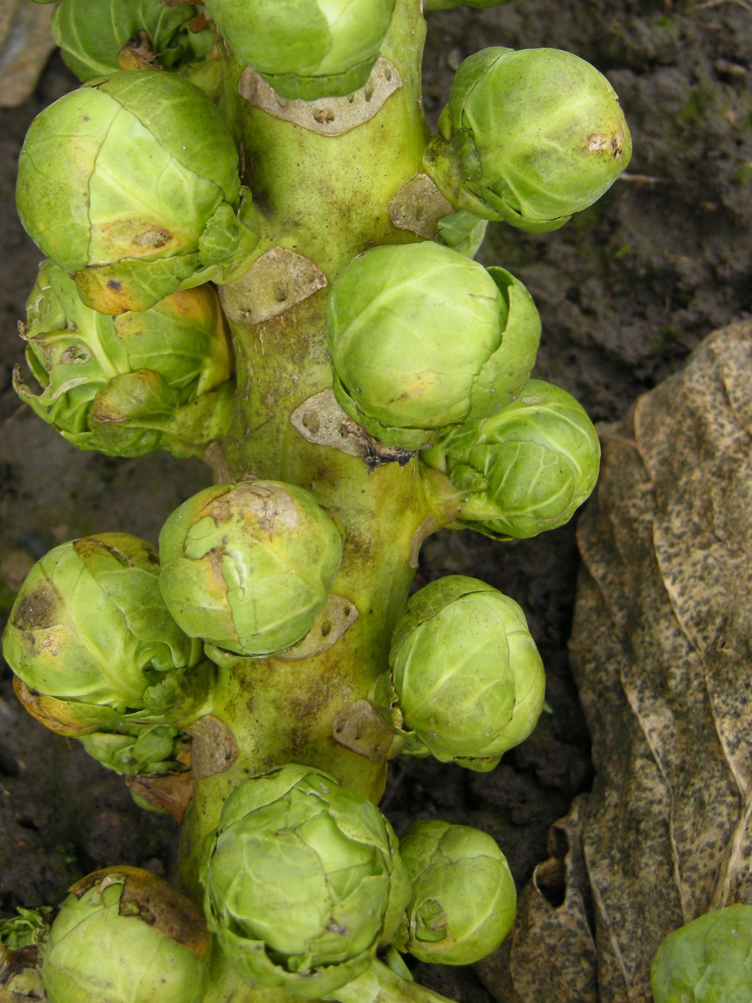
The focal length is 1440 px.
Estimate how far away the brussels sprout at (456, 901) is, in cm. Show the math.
Endpoints: (455, 825), (455, 965)
Actual size ≈ 3.4 cm
Apparent size = 965 - 825 = 140 px
Distance = focal length × actual size / apparent size = 1440 × 3.4 / 140 = 35.0 cm
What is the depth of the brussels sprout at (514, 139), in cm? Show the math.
Endpoints: (426, 149), (631, 149)
Actual size ≈ 4.1 cm
Apparent size = 631 - 426 = 205 px
Distance = focal length × actual size / apparent size = 1440 × 4.1 / 205 = 28.8 cm
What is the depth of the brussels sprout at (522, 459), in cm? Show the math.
Endpoints: (455, 517), (594, 428)
Actual size ≈ 3.6 cm
Apparent size = √((594 - 455)² + (517 - 428)²) = 165 px
Distance = focal length × actual size / apparent size = 1440 × 3.6 / 165 = 31.4 cm
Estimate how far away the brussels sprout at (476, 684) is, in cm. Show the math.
Endpoints: (468, 577), (468, 768)
Actual size ≈ 3.8 cm
Apparent size = 768 - 577 = 191 px
Distance = focal length × actual size / apparent size = 1440 × 3.8 / 191 = 28.6 cm
